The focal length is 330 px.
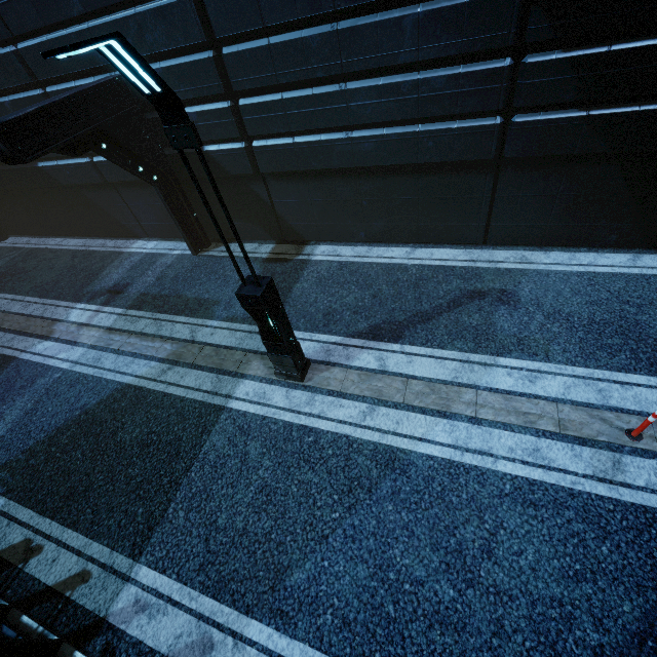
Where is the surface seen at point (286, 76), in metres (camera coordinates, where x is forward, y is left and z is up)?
(7.06, 0.89, 5.42)

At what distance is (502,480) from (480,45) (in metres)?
7.32

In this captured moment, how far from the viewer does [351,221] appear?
9469 millimetres

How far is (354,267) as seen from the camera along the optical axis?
9.21 metres

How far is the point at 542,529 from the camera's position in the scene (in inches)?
178

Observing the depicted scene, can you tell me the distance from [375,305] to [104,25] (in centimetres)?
889

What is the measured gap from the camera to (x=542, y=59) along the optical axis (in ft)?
18.6

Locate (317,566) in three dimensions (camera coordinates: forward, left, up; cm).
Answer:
(471, 15, -341)

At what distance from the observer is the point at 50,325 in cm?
1008

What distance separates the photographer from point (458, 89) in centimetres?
632

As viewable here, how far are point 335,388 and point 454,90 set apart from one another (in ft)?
20.5

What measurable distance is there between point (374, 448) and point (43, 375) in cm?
882

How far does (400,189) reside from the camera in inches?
328

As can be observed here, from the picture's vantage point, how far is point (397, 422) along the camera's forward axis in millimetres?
5930

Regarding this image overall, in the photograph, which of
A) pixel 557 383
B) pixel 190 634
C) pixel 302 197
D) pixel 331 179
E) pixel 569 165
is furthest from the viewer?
pixel 302 197

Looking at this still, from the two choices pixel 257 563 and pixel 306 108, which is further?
pixel 306 108

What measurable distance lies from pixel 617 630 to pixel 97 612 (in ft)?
22.5

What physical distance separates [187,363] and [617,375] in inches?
345

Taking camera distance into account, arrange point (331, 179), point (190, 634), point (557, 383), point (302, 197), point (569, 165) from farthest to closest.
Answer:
point (302, 197) → point (331, 179) → point (569, 165) → point (557, 383) → point (190, 634)

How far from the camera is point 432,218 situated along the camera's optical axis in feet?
28.3

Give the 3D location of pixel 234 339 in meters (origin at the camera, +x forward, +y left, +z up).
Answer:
(8.19, 2.34, -0.27)

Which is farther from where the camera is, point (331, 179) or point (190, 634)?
point (331, 179)

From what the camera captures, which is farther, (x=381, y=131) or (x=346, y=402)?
(x=381, y=131)
